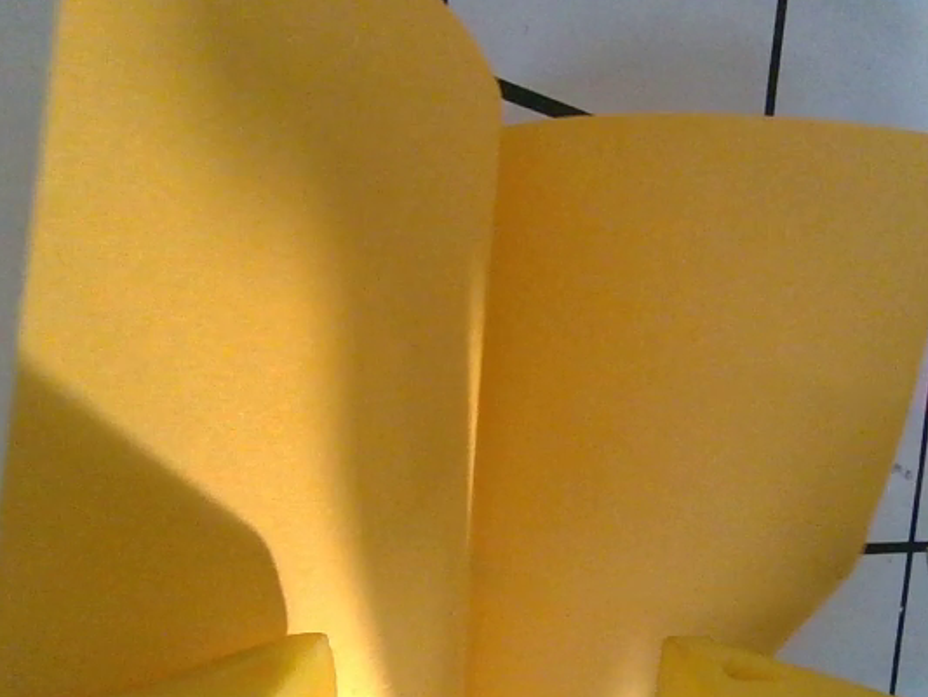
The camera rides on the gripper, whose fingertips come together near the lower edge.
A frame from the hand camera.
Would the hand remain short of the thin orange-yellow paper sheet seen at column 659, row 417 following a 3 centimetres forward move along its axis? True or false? true
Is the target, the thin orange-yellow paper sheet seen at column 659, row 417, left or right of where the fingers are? right
